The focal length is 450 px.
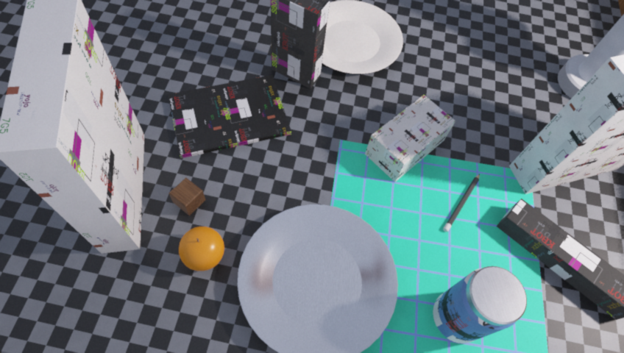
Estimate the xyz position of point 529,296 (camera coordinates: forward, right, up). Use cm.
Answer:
(67.5, 32.9, -18.2)

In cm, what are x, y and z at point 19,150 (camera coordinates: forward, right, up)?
(41.1, -26.9, 2.4)

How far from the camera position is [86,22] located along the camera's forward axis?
526 mm

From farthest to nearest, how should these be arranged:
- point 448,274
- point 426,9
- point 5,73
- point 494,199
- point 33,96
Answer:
point 426,9 > point 5,73 > point 494,199 > point 448,274 > point 33,96

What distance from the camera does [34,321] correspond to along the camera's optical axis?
0.610 m

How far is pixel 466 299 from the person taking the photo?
0.541 m

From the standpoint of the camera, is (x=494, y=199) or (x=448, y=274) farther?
(x=494, y=199)

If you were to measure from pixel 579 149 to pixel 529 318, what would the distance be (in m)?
0.257

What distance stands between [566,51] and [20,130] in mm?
978

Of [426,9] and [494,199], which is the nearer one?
[494,199]

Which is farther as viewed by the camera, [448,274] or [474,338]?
[448,274]

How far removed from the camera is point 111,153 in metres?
0.574

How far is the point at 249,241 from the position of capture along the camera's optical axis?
66.0 cm

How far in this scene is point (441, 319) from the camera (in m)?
0.618

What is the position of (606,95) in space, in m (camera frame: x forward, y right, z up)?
(0.563, 0.372, 0.103)

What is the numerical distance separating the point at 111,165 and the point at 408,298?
17.82 inches

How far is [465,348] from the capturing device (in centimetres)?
63.3

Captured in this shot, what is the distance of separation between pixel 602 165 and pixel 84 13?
0.804m

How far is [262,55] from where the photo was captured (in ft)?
2.842

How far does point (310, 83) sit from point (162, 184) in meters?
0.317

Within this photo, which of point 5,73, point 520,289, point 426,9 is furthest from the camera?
point 426,9

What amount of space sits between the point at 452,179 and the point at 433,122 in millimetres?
104

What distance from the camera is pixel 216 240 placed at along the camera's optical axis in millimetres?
631
